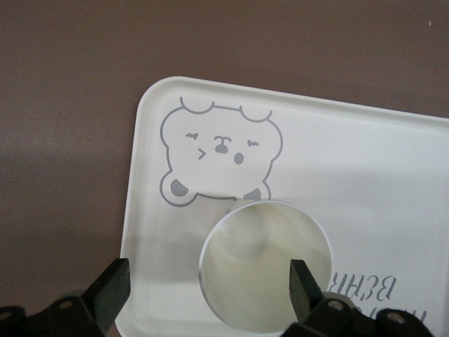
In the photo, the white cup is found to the right of the gripper.
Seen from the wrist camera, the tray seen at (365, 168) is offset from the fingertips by thirteen centimetres to the right.
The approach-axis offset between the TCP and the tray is eight centimetres.
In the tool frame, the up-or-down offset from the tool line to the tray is six centimetres up.
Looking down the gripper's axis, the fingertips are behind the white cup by five centimetres.
